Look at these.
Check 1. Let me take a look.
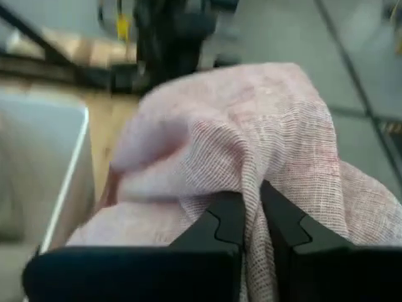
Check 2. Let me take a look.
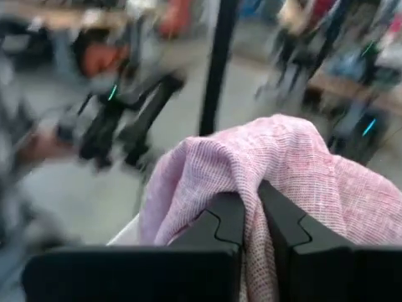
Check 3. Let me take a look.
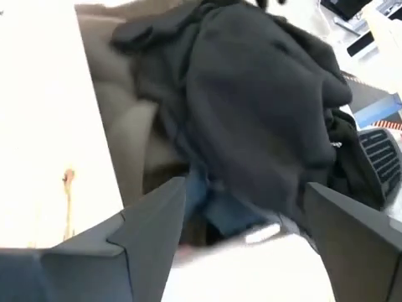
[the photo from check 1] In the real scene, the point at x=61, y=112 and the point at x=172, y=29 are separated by 0.166m, point to point.
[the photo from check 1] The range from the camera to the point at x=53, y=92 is 0.596m.
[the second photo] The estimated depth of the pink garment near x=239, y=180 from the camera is 0.089m.
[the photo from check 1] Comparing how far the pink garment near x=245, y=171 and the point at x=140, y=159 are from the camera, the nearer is the pink garment near x=245, y=171.
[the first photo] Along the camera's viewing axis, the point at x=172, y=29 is 0.348m out.
